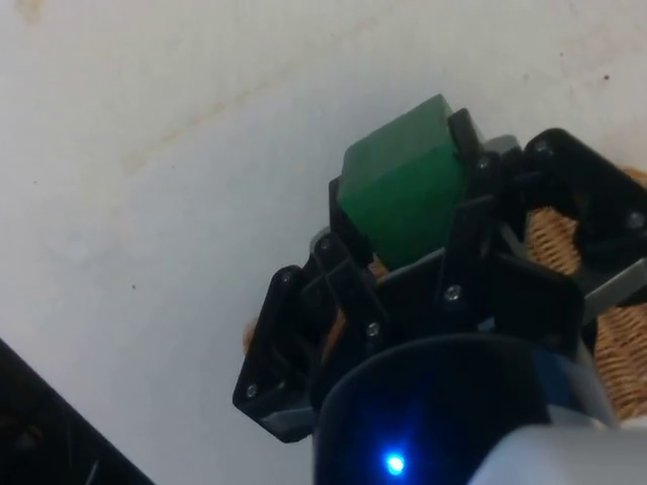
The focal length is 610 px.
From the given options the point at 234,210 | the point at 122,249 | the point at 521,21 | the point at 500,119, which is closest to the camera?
the point at 521,21

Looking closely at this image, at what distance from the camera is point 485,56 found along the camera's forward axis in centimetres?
37.6

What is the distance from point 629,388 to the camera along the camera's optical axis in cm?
43.5

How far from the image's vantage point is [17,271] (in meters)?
0.535

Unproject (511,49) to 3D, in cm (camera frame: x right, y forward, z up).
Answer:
(11.1, 37.1, 12.3)

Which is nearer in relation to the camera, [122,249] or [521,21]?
[521,21]

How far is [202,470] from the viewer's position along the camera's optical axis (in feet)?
2.096

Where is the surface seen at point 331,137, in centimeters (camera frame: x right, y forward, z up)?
(0.4, 42.1, 7.9)

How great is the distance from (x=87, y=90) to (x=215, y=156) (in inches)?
3.87

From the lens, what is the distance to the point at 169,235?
0.488 meters

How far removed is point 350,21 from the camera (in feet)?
1.242

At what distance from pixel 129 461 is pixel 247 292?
27.5cm

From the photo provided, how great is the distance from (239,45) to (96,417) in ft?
1.349

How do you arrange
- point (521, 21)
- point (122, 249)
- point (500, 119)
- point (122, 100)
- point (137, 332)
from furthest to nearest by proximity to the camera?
1. point (137, 332)
2. point (122, 249)
3. point (122, 100)
4. point (500, 119)
5. point (521, 21)

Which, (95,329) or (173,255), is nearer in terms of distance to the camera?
(173,255)

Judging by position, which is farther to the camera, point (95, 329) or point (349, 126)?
point (95, 329)

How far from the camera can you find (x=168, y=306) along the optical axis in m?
0.529

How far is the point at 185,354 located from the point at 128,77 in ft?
0.819

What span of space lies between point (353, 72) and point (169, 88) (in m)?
0.128

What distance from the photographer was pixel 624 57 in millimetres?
364

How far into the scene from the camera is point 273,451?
23.82 inches

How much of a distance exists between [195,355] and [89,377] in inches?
4.63

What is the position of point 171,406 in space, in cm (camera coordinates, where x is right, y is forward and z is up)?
(-14.9, 59.5, -14.8)
